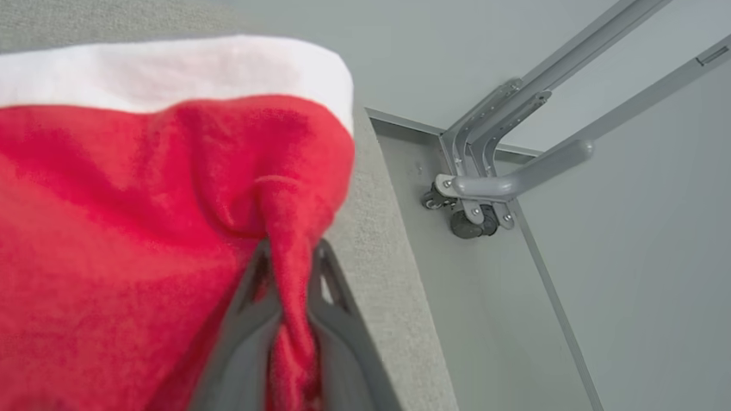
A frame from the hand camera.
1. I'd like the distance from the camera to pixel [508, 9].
It's roughly 67.7 cm from the lens.
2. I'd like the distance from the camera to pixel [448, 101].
It's roughly 83.2 cm from the lens.
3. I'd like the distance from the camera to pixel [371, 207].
It's roughly 24.9 cm from the lens.
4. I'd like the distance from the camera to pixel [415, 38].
It's roughly 67.9 cm from the lens.
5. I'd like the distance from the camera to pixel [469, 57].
It's roughly 74.5 cm from the lens.
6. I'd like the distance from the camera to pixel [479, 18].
It's roughly 67.9 cm from the lens.
